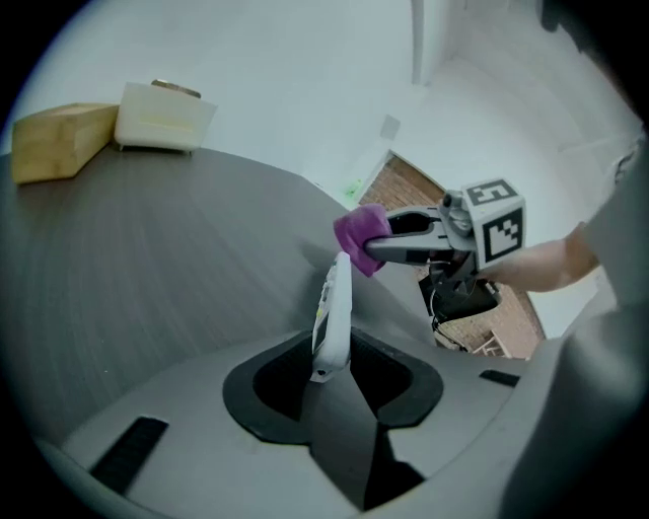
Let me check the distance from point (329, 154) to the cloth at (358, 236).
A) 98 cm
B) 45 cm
A)
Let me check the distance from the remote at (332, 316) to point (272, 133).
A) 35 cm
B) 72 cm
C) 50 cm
B)
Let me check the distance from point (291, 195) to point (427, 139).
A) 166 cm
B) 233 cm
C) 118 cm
A)
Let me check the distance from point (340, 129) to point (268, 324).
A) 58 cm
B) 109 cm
B)
